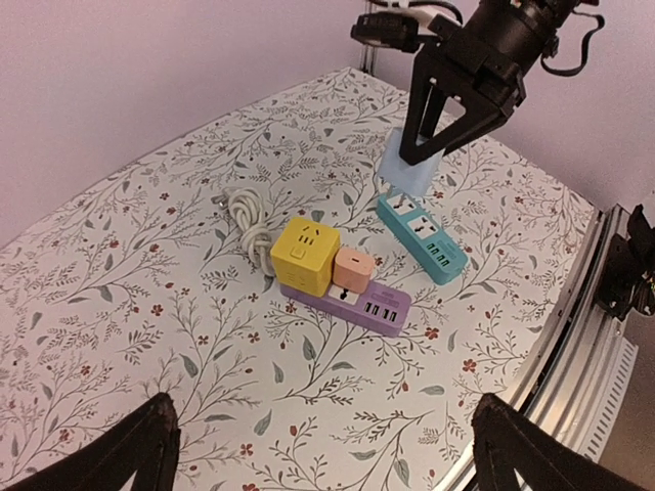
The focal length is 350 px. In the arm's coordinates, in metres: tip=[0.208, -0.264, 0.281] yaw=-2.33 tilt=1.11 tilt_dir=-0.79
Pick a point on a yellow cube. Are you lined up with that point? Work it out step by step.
Yellow cube: pixel (305, 248)
Going straight down, the gripper lands at: (310, 461)
Gap right in the picture ~ -0.010 m
Gap up in the picture ~ 0.207 m
Picture right, in the arm's axes = (cos(yaw), sin(yaw)) = (cos(-2.33), sin(-2.33)) = (-0.688, -0.725)
Picture up, in the arm's axes = (-sin(yaw), cos(yaw)) = (0.725, -0.688)
Move = gap right * picture right + gap up * picture up = -0.010 * (-0.688, -0.725) + 0.207 * (0.725, -0.688) = (0.157, -0.135) m
New position = tip + move = (0.208, -0.264) + (0.157, -0.135) = (0.365, -0.399) m
Length of the move = sqrt(0.157**2 + (-0.135)**2) = 0.207 m
Lined up (within 0.02 m)? 0.207 >= 0.02, so no
